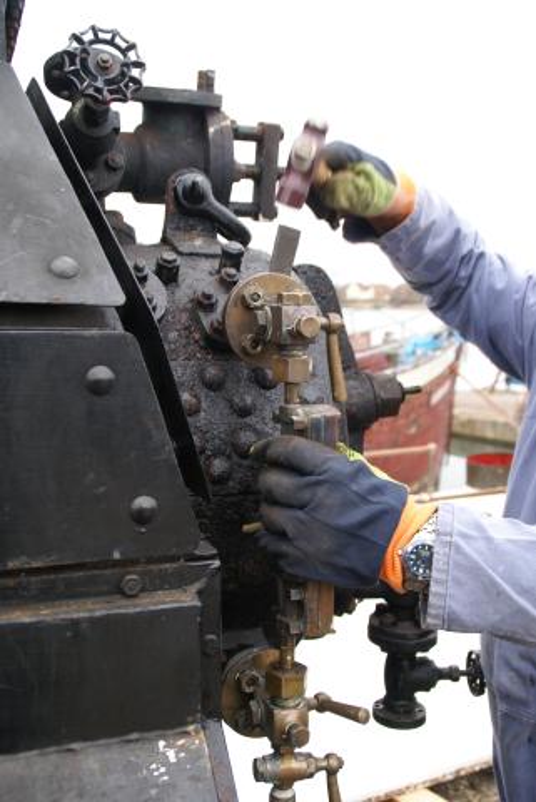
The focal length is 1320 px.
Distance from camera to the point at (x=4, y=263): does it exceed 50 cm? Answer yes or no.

Yes

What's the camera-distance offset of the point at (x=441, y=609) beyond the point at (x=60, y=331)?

25 cm

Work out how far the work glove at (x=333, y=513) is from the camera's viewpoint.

123 cm

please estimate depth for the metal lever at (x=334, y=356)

130 cm

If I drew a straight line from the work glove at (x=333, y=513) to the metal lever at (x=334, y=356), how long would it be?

16 cm

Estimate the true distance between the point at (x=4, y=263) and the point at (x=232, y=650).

51 cm

